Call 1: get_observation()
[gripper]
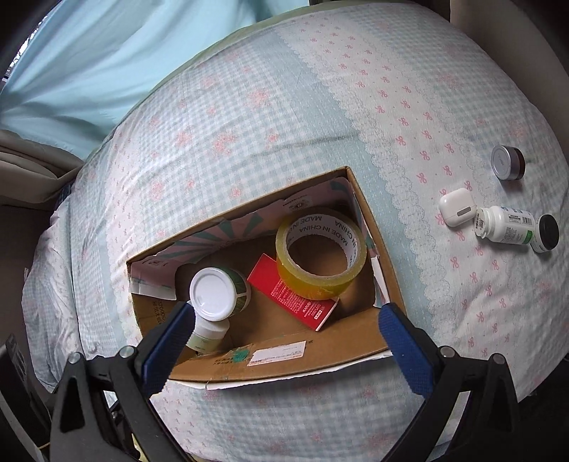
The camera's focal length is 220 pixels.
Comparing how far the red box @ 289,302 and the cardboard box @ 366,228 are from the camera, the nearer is the cardboard box.
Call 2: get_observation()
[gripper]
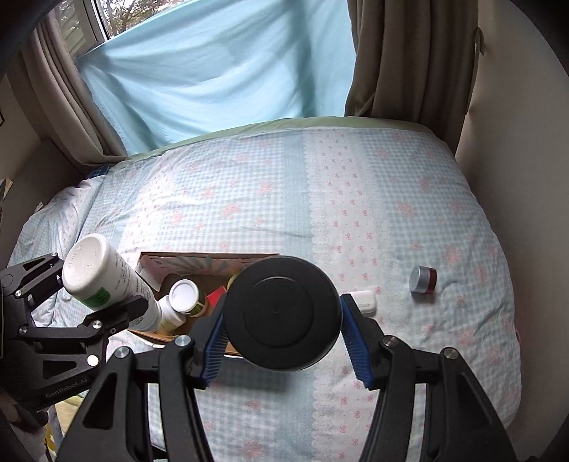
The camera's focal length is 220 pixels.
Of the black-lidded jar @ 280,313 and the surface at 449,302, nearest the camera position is the black-lidded jar @ 280,313.
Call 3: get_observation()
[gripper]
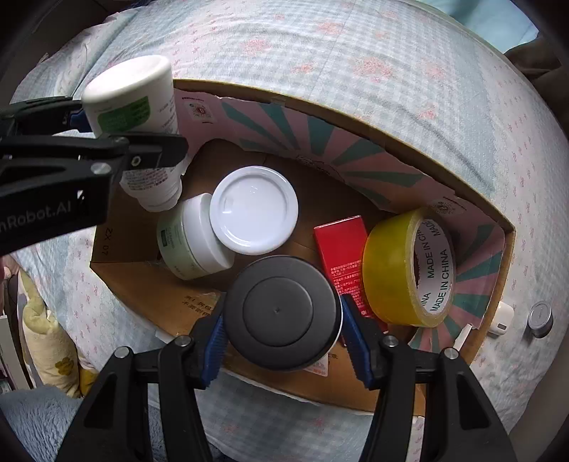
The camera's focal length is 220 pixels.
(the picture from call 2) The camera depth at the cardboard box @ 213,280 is 44.9 cm.
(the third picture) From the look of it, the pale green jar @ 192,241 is 15.2 cm from the camera.
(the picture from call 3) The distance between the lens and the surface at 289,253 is 20.7 cm.
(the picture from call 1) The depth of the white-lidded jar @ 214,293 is 25.8 cm.
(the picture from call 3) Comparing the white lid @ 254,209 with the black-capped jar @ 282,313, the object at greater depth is the white lid.
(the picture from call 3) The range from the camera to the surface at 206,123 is 18.1 cm.
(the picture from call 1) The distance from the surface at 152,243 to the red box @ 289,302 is 29.6 cm.
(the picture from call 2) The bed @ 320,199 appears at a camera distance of 51.3 cm.
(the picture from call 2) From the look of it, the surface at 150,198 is 63.0 cm from the camera.
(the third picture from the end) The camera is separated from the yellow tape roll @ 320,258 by 27.2 cm.
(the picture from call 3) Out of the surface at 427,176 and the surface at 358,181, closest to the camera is the surface at 427,176.
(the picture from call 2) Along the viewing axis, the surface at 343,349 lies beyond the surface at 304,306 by 26.9 cm.
